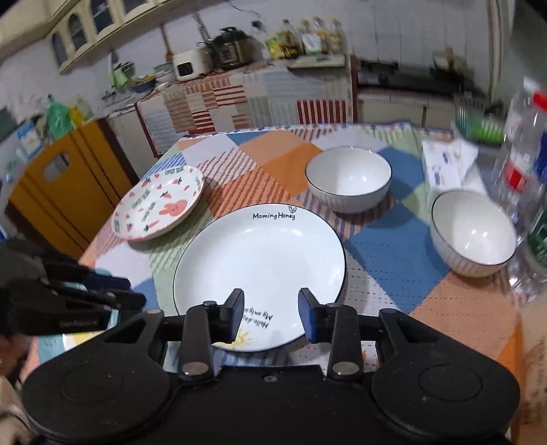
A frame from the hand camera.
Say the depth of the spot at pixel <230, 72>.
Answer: It's about 123.6 centimeters away.
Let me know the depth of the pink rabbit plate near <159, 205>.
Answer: 45.1 centimeters, roughly.
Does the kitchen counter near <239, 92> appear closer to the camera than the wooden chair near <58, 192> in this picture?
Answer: no
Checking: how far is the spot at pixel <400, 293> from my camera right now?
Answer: 25.2 centimeters from the camera.
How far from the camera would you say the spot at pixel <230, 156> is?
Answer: I'd say 52.9 centimeters.
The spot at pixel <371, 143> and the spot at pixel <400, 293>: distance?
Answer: The distance is about 33.2 centimeters.
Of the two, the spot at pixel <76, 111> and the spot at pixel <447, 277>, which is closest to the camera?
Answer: The spot at pixel <447, 277> sits closer.
